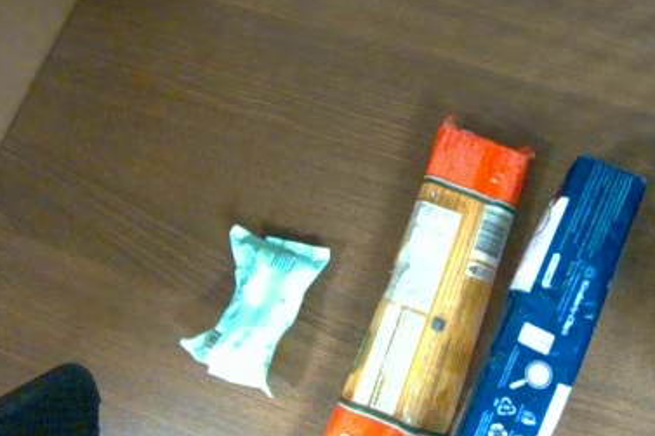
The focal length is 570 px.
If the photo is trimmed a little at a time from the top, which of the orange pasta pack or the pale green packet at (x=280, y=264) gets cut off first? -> The pale green packet
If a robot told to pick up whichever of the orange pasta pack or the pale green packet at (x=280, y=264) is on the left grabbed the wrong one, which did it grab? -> The orange pasta pack
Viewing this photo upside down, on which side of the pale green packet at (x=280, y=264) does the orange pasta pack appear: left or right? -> Left
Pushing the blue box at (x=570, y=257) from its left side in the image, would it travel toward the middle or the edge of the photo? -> The edge
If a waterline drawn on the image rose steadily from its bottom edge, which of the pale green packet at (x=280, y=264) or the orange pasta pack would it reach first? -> The orange pasta pack
